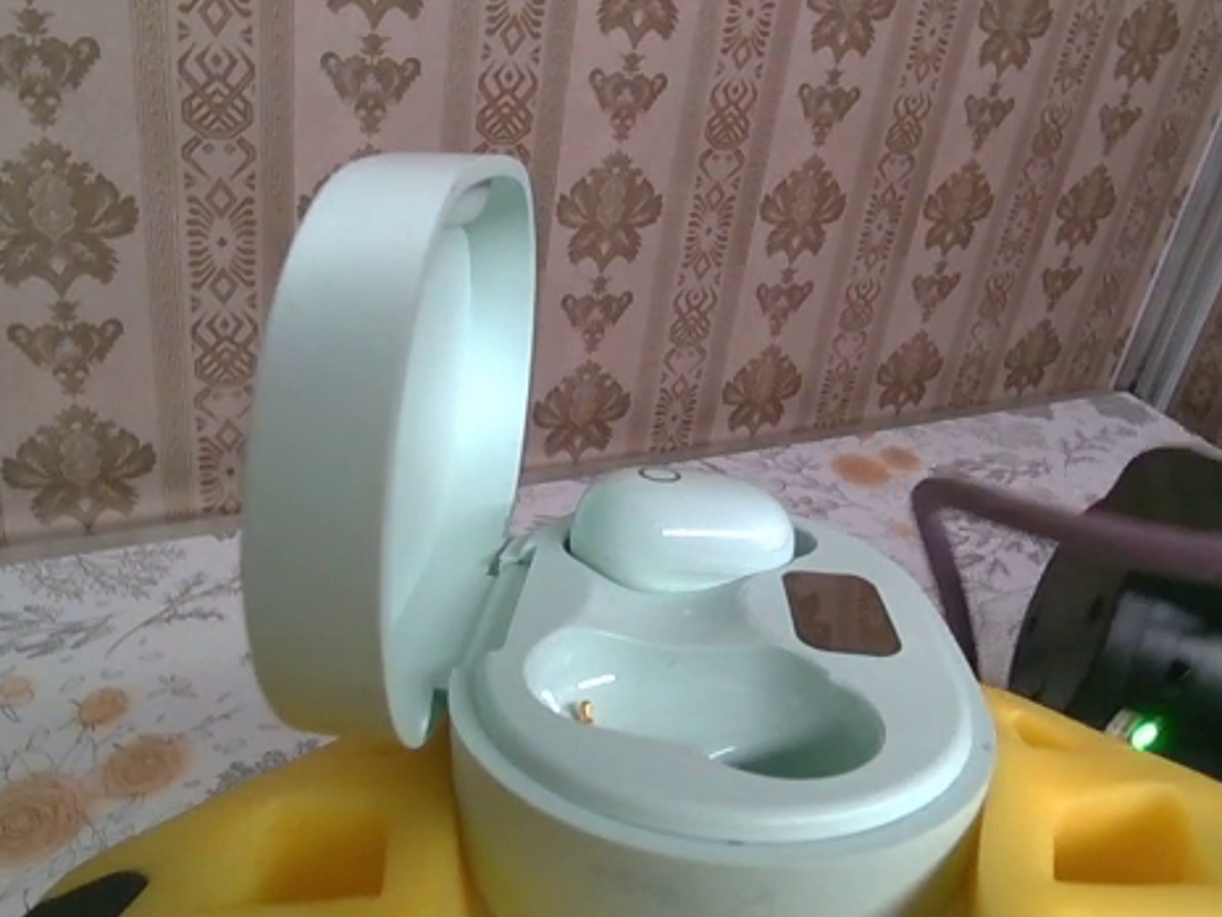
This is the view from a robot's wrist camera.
Q: Length of the mint earbud in millimeters?
A: I'd guess 20 mm.
Q: Which object lies further away from the lens, the mint earbud or the mint charging case?
A: I'd go with the mint earbud.
